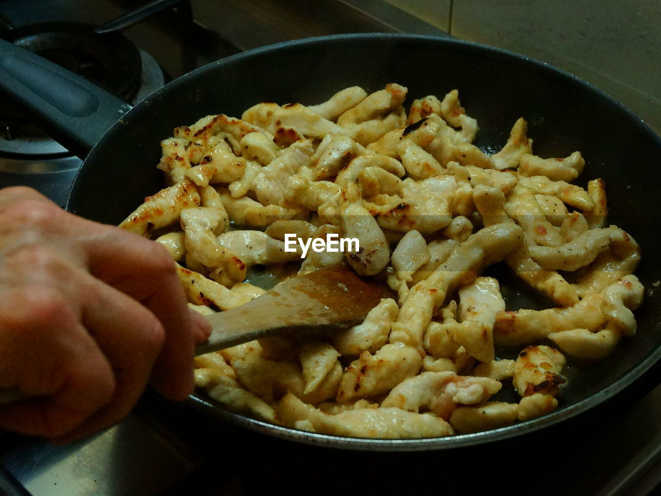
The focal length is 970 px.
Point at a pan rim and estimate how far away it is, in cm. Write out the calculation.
Pixel: (455, 439)
Edge pixels: (113, 128), (651, 366)
Apparent size = sqrt((651 - 113)**2 + (366 - 128)**2) = 588 px
True size ~ 22.4 cm
Distance = focal length * true size / apparent size = 970 * 22.4 / 588 = 37.0 cm
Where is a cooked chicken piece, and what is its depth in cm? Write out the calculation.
Pixel: (363, 422)
Edge pixels: (277, 411), (453, 431)
Apparent size = sqrt((453 - 277)**2 + (431 - 411)**2) = 177 px
True size ~ 7.2 cm
Distance = focal length * true size / apparent size = 970 * 7.2 / 177 = 39.5 cm
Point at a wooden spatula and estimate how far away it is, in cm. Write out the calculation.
Pixel: (298, 308)
Edge pixels: (195, 348), (386, 286)
Apparent size = sqrt((386 - 195)**2 + (348 - 286)**2) = 201 px
True size ~ 8.7 cm
Distance = focal length * true size / apparent size = 970 * 8.7 / 201 = 42.0 cm
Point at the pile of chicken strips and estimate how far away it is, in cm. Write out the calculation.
Pixel: (402, 247)
Edge pixels: (136, 209), (635, 323)
Apparent size = sqrt((635 - 136)**2 + (323 - 209)**2) = 512 px
True size ~ 25.1 cm
Distance = focal length * true size / apparent size = 970 * 25.1 / 512 = 47.6 cm
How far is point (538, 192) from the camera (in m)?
0.52
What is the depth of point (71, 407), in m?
0.29
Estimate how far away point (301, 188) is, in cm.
49.1
